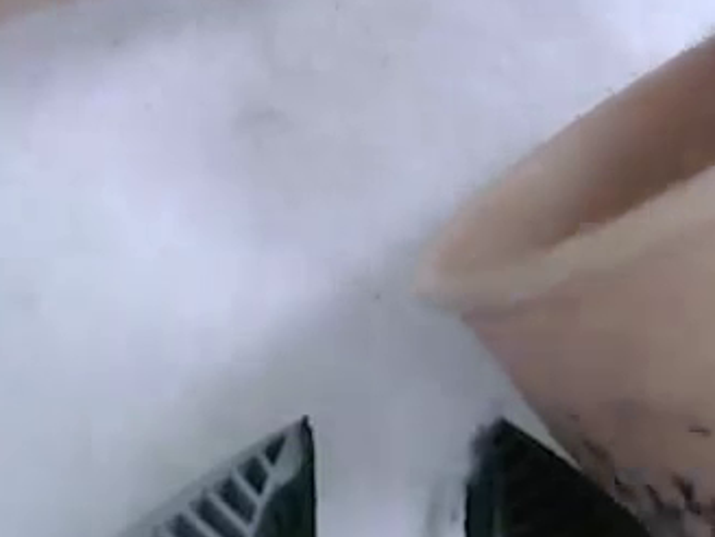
distance from point (683,291) to point (1,297) in centimetres?
Answer:
About 11 centimeters
distance from camera to point (44,215) in centimetres?
Answer:
About 15 centimeters
In this photo, does point (369,507) lie less than 30 centimeters from the point the shot was taken from?
Answer:
Yes
Estimate depth: point (1,297). In centimetres, please.
Answer:
About 15 centimeters
What distance is point (367,118) from the camera at in centimetres?
Answer:
About 16 centimeters
What is the distance between the camera and point (683,291) in centimetres?
Answer:
About 8 centimeters
What's the distance from my viewpoint to point (77,514) in centimetres?
Answer:
About 14 centimeters
I'd like the distance from the camera to point (532,494). In centimetres, please.
Answer:
About 12 centimeters
